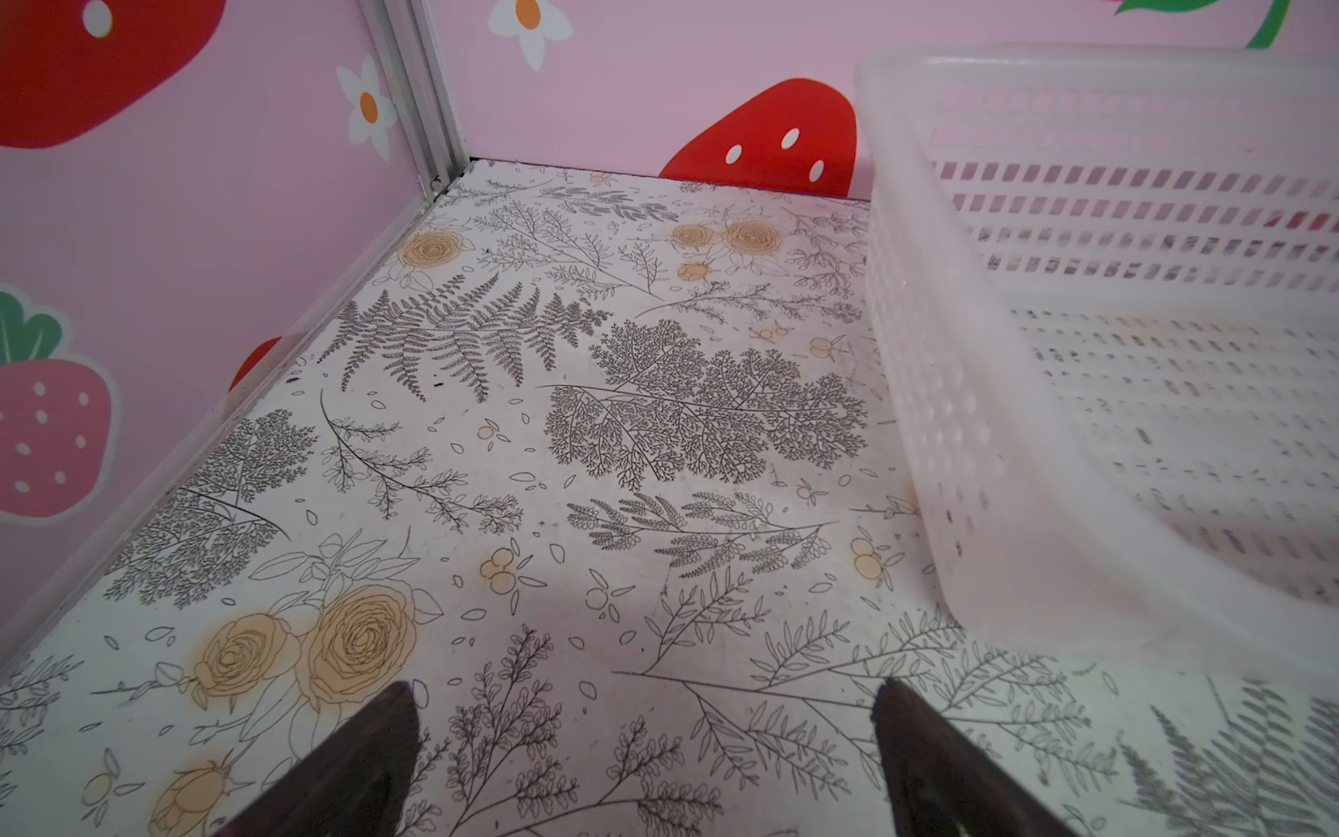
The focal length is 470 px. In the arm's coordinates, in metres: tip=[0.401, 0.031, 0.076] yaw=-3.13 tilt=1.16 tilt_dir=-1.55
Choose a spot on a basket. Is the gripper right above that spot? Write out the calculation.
Basket: pixel (1104, 222)
Going straight down, the gripper lands at: (651, 762)
Gap right in the image ≈ 0.247 m
Gap up in the image ≈ 0.220 m
Image right, in the arm's axes = (cos(yaw), sin(yaw)) = (cos(-3.13), sin(-3.13)) = (-1.000, -0.012)
Image up, in the arm's axes = (-sin(yaw), cos(yaw)) = (0.012, -1.000)
Move = gap right × image right + gap up × image up = 0.247 × (-1.000, -0.012) + 0.220 × (0.012, -1.000) = (-0.244, -0.223) m
New position = tip + move = (0.401, 0.031) + (-0.244, -0.223) = (0.157, -0.192) m
Distance to move = √((-0.244)² + (-0.223)²) = 0.331 m
Lined up (within 0.02 m)? 0.331 ≥ 0.02, so no
